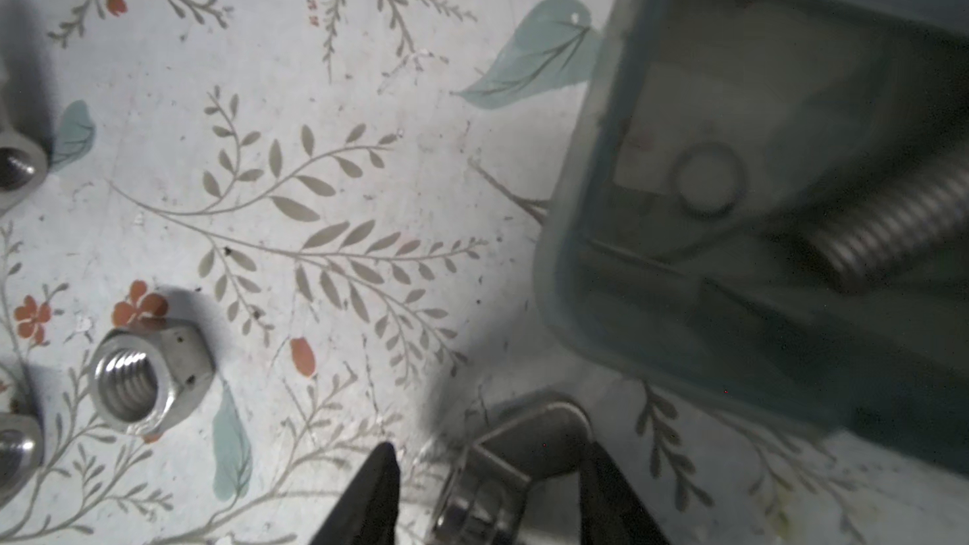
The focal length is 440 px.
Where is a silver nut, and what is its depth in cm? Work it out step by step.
Position in the image: (150, 365)
Edges: (132, 323), (169, 427)
Size in the image = √((169 - 132)² + (427 - 323)²) = 110 px
True size ≈ 2.5 cm
Distance from the camera = focal length · true size / size in the image = 440 · 2.5 / 110 = 10.0 cm
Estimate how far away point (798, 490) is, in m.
0.10
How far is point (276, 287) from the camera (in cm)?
11.3
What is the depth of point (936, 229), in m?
0.07
